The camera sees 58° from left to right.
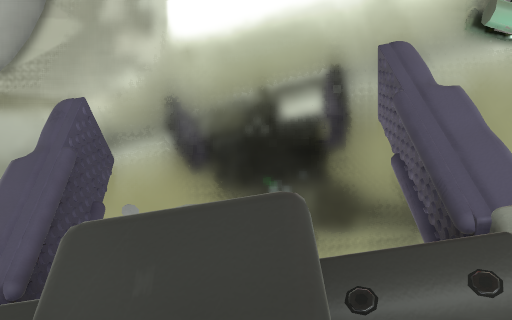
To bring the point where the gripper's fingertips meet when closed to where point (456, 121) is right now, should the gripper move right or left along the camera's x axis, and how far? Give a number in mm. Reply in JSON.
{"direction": "right", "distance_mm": 54}

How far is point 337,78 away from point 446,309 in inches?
6.50

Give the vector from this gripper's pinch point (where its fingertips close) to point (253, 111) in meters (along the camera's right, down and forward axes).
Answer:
(0.005, -0.005, 0.065)

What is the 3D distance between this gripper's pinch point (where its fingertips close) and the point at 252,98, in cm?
6.5

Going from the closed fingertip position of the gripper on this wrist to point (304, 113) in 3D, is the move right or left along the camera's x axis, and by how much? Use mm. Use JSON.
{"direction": "right", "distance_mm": 30}

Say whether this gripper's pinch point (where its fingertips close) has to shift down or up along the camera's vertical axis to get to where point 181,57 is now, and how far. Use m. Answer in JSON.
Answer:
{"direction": "up", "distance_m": 0.030}

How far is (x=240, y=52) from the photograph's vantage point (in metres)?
0.218

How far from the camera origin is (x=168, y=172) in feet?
0.751

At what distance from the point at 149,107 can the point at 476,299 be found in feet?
0.605

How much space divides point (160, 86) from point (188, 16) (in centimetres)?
3.5

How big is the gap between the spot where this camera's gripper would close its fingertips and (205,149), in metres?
0.073

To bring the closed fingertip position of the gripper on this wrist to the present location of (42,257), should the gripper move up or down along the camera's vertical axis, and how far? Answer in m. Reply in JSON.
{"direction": "down", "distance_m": 0.041}

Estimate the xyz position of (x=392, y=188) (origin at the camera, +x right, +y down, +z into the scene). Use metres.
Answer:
(0.067, 0.014, 0.226)

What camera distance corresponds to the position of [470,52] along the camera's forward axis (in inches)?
8.42

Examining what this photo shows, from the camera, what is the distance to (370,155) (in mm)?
224

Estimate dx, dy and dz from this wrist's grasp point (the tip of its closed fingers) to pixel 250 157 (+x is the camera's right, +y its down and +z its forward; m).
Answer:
(0.004, 0.017, 0.069)

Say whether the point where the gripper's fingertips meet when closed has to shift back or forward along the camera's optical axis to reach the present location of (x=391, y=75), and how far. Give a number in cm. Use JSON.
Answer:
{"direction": "back", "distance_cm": 2.5}

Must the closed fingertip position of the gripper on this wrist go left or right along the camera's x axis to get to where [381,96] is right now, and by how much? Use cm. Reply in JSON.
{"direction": "right", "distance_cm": 4.7}

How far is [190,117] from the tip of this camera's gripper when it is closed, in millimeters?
71

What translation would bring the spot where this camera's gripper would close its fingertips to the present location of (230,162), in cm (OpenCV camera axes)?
(-0.6, 1.9, 7.0)
